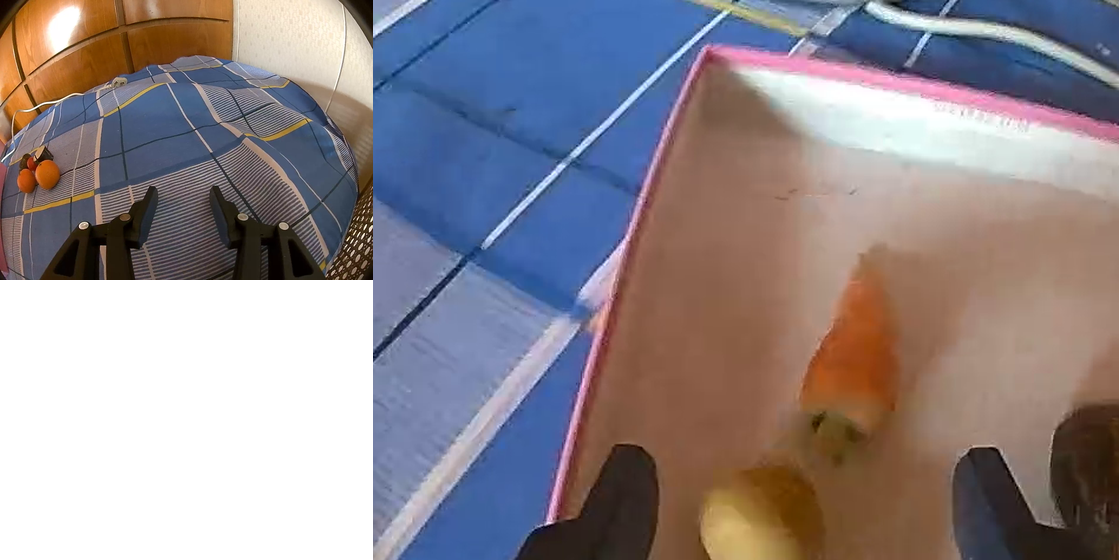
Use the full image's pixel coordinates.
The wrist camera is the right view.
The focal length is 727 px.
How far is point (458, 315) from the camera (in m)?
0.179
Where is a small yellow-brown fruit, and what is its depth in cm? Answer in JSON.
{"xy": [761, 526], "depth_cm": 13.3}
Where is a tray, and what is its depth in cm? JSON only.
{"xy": [963, 143], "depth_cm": 23.3}
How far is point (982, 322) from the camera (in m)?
0.200
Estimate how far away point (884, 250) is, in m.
0.210
